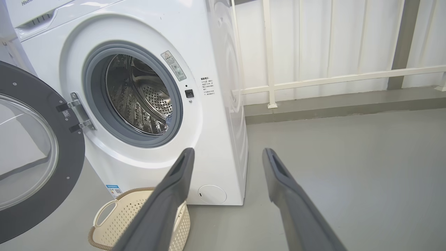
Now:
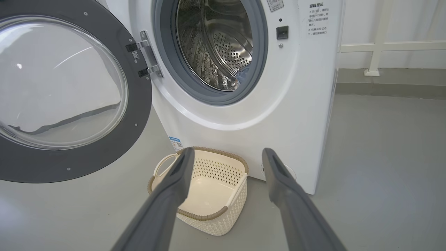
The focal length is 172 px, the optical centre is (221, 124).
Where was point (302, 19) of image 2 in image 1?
[198, 86]
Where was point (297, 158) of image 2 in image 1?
[220, 179]
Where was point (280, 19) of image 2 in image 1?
[186, 85]
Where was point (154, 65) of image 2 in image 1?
[86, 120]
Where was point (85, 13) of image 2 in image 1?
[14, 83]
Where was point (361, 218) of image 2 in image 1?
[275, 214]
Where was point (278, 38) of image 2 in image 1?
[187, 97]
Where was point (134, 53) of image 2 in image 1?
[65, 112]
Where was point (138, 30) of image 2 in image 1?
[68, 92]
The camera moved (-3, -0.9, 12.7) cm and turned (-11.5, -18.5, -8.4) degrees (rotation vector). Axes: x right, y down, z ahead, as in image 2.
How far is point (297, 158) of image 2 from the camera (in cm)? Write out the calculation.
Match in image 1: (220, 179)
Lens distortion: small
With the camera's turn undone = (220, 179) rotated by (11.5, 18.5, 8.4) degrees = (270, 148)
Shift in x = 270 - 297 = -27 px
Pixels from centre = 270 - 221 = 49 px
Depth = (focal length * move right - pixels from centre * move ahead) / shift = (172 * (-3) - 49 * 12.7) / (-27) = (-516 - 622.3) / (-27) = -1138.3 / (-27) = 42.2 cm
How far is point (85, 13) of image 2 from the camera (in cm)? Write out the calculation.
Match in image 1: (14, 83)
Lens distortion: too large to triangulate
Depth by eye ≈ 36.9 cm
